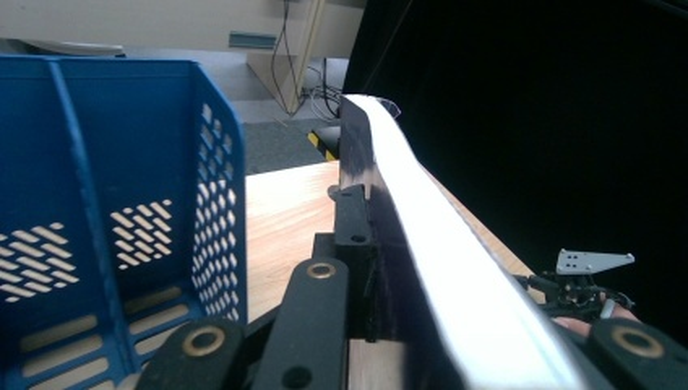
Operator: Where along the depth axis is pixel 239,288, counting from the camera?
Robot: 28.2 centimetres
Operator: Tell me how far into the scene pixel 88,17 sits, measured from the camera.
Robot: 116.7 centimetres
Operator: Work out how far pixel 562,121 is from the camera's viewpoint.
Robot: 118.4 centimetres
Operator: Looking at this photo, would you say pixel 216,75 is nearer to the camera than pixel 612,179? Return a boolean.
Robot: false
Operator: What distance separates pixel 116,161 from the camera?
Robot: 26.9 centimetres
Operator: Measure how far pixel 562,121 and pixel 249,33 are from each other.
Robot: 126.9 centimetres
